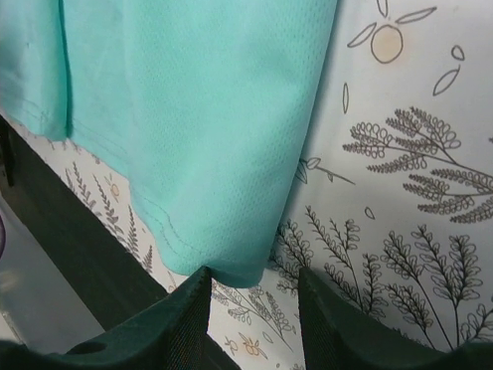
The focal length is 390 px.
### L/R offset to the cloth at (190,78) from the tips? A rough figure will do.
left 0.02 metres

### If we only count the gripper's forward direction, how far is the cloth at (190,78) from the fingertips? A rough figure will do.
0.05 metres

